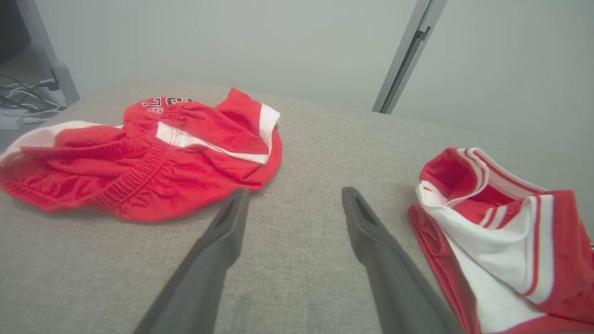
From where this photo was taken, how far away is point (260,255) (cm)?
17.7 centimetres, roughly.
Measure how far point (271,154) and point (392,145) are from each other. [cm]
roughly 18.7 centimetres
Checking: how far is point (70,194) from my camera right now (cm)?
About 18.3 centimetres from the camera.
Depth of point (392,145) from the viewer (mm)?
334 millimetres from the camera.
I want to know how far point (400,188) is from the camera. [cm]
Looks like 26.1 centimetres.
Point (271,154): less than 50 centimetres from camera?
Yes.
